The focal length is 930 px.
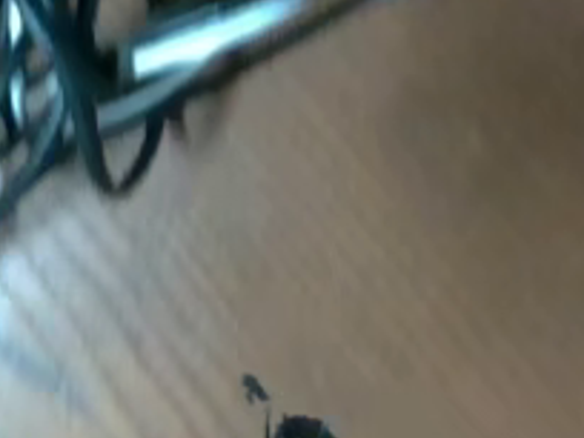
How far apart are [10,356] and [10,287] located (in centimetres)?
2.0

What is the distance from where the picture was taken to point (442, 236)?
262 mm

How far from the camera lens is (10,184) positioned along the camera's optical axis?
24.2 cm

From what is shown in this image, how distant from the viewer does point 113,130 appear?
0.236 meters

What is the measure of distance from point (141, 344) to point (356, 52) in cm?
9.7

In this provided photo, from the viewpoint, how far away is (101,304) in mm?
256

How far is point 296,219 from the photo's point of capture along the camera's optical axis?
0.257 metres

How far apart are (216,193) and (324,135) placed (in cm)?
3.2

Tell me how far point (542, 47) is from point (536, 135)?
22mm

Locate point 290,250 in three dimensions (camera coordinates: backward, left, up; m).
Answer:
(-0.259, 0.002, -0.008)

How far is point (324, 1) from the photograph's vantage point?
0.811 ft

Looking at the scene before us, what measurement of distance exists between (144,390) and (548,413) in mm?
107

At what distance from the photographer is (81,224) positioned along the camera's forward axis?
252mm

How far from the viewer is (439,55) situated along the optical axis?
0.253m

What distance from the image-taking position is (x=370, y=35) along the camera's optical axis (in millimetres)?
250

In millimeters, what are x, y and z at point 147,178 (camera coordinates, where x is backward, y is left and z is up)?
(-251, 39, 11)

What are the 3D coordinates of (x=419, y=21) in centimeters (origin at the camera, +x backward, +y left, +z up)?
(-25.1, -3.1, 5.1)

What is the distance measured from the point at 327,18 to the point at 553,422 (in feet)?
0.403
